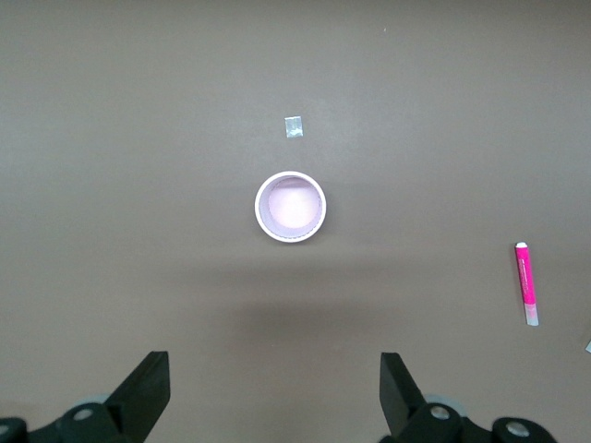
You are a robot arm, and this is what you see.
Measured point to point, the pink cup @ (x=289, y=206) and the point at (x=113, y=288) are 0.31 m apart.
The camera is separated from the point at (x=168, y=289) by 0.56 m.
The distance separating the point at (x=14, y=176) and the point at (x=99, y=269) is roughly 0.19 m.
